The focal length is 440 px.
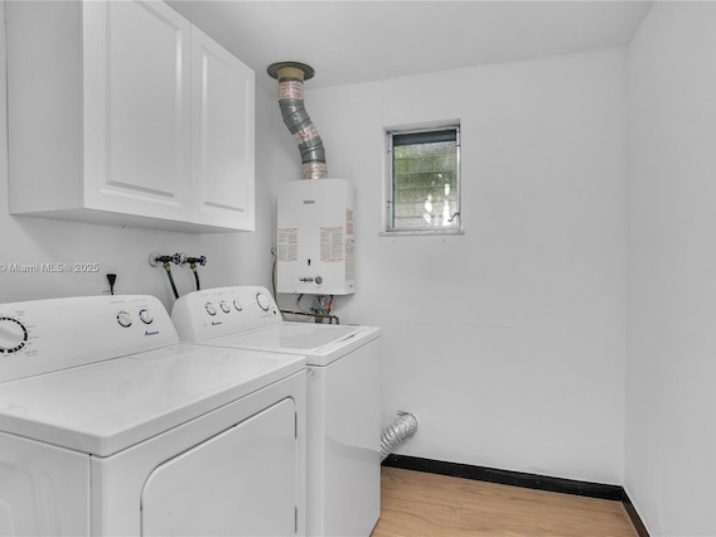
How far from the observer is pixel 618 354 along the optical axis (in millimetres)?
2297

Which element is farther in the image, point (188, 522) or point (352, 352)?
point (352, 352)

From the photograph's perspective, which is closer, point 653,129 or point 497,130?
point 653,129

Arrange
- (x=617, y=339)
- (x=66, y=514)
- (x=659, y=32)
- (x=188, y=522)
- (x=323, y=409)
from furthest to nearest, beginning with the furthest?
(x=617, y=339) > (x=659, y=32) > (x=323, y=409) > (x=188, y=522) > (x=66, y=514)

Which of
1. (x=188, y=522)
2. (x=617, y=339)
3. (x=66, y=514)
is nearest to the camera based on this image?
(x=66, y=514)

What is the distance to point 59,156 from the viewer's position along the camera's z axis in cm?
123

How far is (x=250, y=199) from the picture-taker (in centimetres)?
199

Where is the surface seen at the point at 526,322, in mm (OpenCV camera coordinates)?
(919, 294, 2429)

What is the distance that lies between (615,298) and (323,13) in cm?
199

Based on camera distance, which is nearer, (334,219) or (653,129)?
(653,129)

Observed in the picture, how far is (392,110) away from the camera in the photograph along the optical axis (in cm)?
264

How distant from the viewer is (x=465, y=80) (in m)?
2.51

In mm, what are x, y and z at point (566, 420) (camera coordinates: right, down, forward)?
(1107, 809, 2368)

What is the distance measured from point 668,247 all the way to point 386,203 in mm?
1448

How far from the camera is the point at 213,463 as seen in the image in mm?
1006

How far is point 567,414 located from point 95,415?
2.28m

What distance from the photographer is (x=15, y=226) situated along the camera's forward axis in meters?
1.33

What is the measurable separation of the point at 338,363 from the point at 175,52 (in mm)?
1278

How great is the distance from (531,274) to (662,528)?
3.99 ft

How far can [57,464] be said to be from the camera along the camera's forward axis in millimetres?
789

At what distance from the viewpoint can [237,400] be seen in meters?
1.10

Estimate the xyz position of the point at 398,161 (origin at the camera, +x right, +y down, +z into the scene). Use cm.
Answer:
(25, -67, 275)

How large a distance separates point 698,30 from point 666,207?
2.03ft
